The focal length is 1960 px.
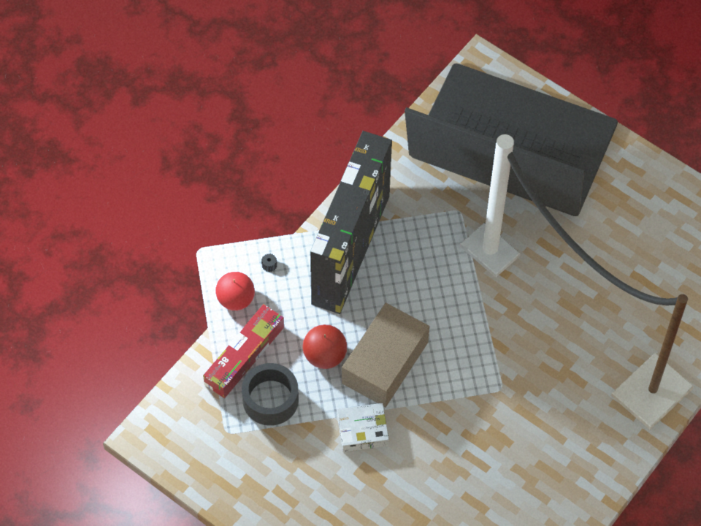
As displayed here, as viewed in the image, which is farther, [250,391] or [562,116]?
[562,116]

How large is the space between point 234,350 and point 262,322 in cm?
7.4

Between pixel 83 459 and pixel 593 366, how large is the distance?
3.849 feet

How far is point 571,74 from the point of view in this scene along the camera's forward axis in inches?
181.73

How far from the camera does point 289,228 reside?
4.408 metres

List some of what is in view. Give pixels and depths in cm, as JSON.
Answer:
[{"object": "gear", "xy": [269, 262], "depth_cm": 363.7}]

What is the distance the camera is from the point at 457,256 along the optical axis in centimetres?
367.2

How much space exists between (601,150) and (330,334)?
0.676 metres

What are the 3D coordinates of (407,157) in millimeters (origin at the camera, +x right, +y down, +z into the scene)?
(109, -203, 3778)

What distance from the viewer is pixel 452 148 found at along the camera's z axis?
143.60 inches

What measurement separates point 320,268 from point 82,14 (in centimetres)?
147.0

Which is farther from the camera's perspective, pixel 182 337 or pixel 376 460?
pixel 182 337

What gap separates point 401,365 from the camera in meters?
3.485

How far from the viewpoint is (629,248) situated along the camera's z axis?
3.683m

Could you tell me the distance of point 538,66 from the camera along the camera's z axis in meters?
4.627

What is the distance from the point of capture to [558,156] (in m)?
3.766

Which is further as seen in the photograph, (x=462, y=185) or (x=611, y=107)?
(x=611, y=107)

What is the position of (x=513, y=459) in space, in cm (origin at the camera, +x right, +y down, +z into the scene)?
(28.8, 34.8, 347.2)
